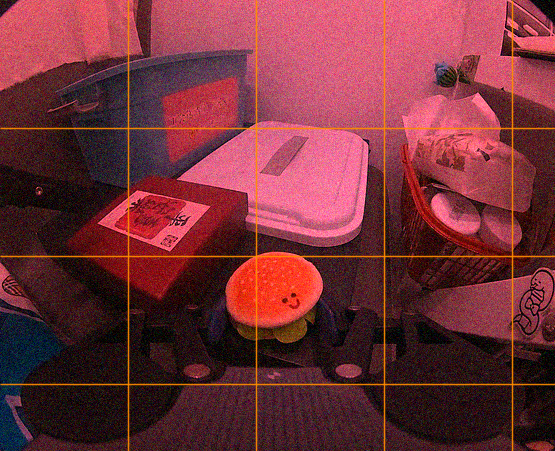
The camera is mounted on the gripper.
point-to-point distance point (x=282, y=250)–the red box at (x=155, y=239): 100 millimeters.
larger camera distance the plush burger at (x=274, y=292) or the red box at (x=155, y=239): The red box.
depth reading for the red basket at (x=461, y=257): 180 millimeters.
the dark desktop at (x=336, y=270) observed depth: 194 millimeters.
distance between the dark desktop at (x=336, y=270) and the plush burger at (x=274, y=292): 83 millimeters.
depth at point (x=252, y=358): 151 millimeters.
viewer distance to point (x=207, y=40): 393 millimeters.
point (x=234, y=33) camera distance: 374 millimeters.
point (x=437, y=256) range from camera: 197 millimeters.
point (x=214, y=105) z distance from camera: 314 millimeters.
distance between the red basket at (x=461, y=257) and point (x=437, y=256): 23 millimeters.
